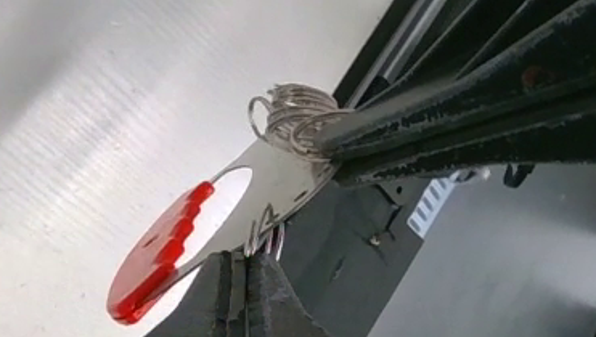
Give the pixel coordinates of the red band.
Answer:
[159,255]

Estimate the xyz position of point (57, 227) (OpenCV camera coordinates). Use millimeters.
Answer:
(-131, 32, 369)

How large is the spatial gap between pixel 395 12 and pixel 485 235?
0.756 feet

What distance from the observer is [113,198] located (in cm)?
38.8

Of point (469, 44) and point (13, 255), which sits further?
point (13, 255)

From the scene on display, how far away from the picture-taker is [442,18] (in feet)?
1.758

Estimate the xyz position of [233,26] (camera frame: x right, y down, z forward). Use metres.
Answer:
(-0.039, -0.085, 0.420)

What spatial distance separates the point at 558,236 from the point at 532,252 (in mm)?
45

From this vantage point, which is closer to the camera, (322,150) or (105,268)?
(322,150)

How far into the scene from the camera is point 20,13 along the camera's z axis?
1.110ft

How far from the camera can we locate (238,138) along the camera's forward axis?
1.432 ft

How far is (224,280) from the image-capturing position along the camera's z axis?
118 millimetres

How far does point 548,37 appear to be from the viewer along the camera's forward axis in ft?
0.466

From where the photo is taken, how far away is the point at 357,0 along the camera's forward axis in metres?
0.481

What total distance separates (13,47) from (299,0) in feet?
0.611

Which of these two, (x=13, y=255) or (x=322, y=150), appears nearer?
(x=322, y=150)

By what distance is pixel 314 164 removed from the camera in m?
0.179

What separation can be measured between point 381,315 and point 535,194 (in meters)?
0.214
